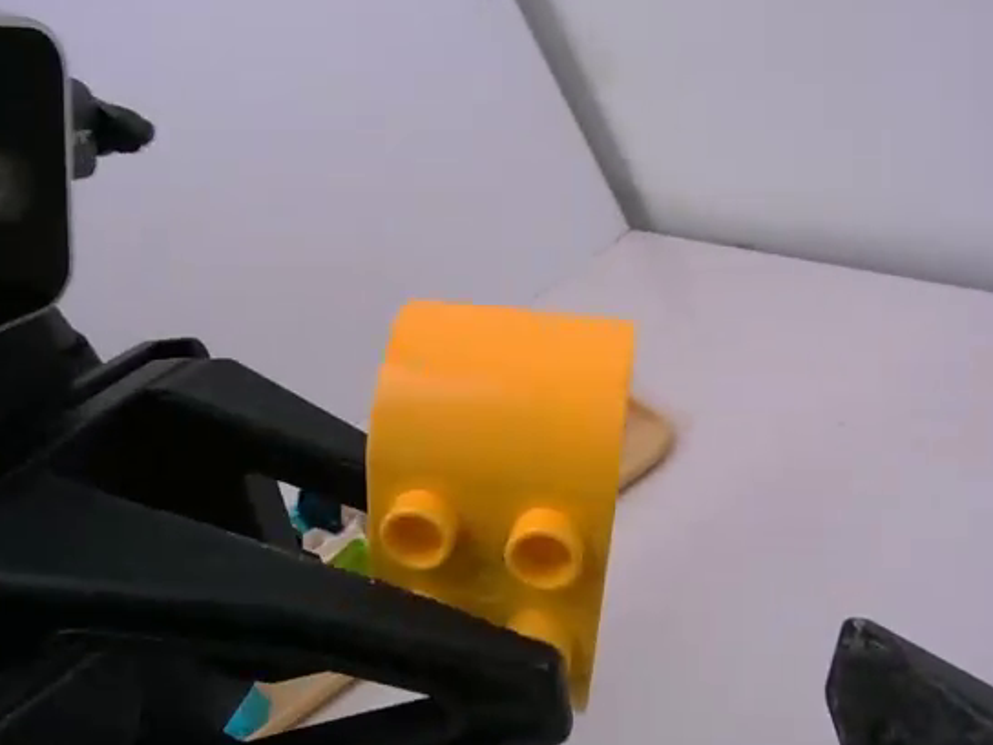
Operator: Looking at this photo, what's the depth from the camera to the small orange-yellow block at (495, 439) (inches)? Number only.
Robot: 3.4
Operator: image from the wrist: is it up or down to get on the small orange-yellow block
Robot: up
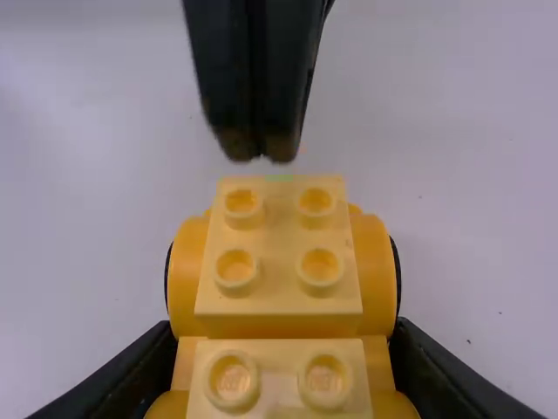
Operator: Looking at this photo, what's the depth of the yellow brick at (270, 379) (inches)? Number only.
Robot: 2.4
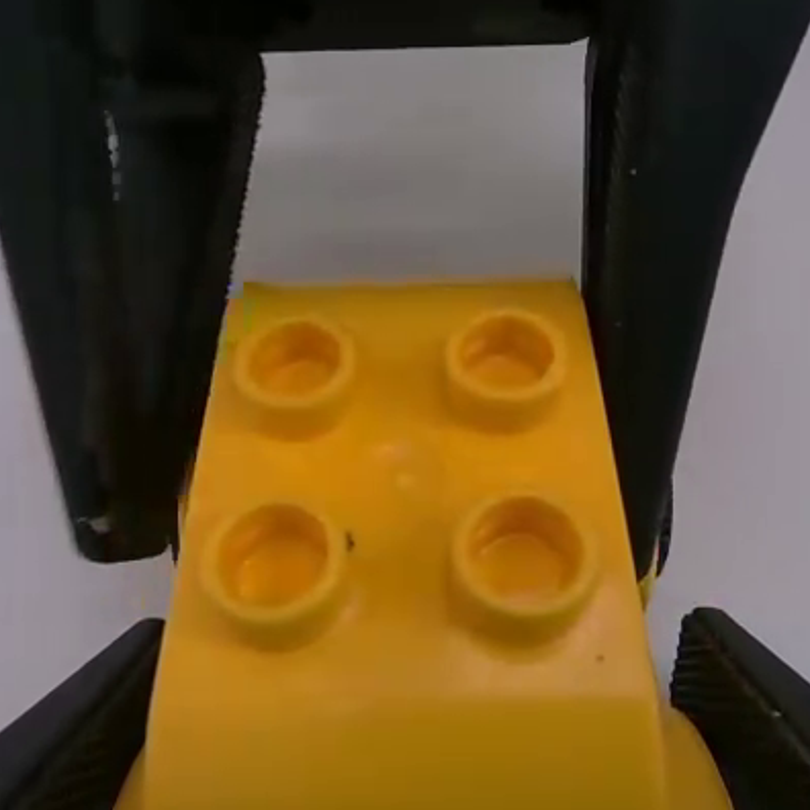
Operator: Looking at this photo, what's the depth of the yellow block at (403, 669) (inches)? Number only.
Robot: 2.1
